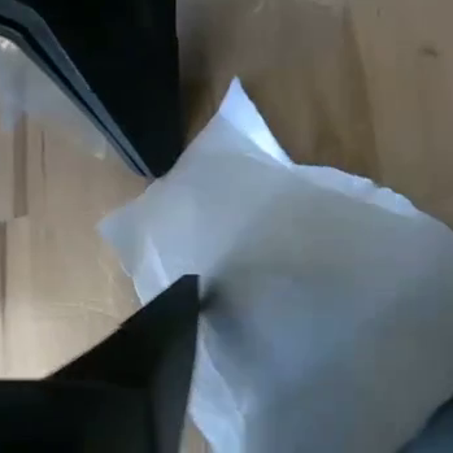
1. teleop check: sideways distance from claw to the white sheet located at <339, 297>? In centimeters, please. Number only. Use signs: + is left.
-1.7
